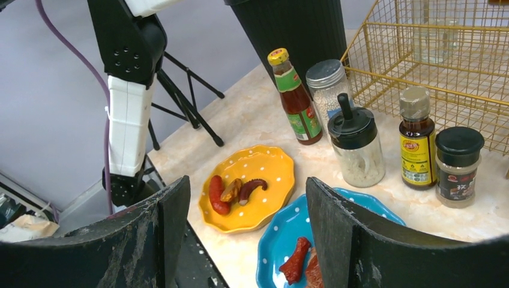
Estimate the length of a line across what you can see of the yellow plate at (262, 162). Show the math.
Actual size ≈ 18.9 cm
Opposite edges: (212, 225), (283, 151)
Apparent size = sqrt((283 - 212)^2 + (225 - 151)^2) = 103 px
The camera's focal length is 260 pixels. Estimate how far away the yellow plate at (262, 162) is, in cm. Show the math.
Depth = focal length * actual size / apparent size = 260 * 18.9 / 103 = 47.7 cm
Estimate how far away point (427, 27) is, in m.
0.350
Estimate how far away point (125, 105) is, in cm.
38.5
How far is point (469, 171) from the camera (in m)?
0.276
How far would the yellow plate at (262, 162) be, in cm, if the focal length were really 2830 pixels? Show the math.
Depth = focal length * actual size / apparent size = 2830 * 18.9 / 103 = 519.3 cm
